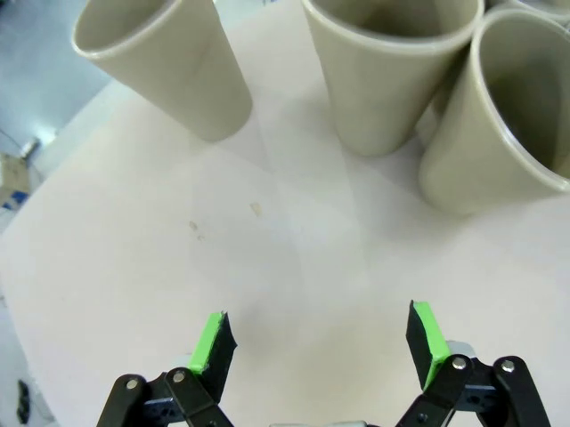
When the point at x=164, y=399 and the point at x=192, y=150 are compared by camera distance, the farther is the point at x=192, y=150.
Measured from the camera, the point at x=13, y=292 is 31.5 centimetres away.
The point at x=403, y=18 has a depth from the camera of 16.1 centimetres.
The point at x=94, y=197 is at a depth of 30.7 centimetres.
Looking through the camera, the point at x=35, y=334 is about 30.0 centimetres away.
